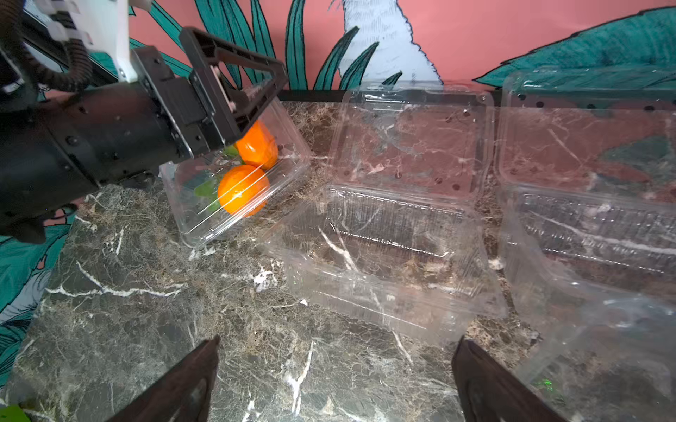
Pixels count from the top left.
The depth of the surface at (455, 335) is 23cm.
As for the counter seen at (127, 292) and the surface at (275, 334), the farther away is the counter seen at (127, 292).
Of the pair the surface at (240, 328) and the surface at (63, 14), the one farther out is the surface at (240, 328).
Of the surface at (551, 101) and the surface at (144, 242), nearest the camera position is the surface at (551, 101).
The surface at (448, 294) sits 25cm from the camera.
